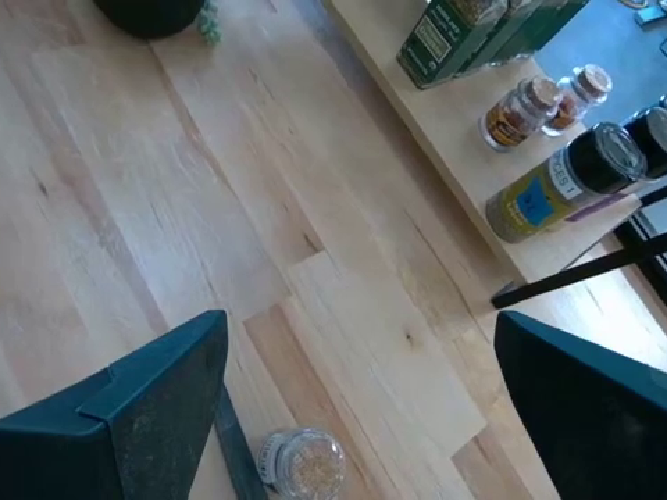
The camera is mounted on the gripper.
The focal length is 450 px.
- gripper opening for the spice jar at 514,118: 3.7 centimeters
- camera depth of the spice jar at 514,118: 37.2 centimeters
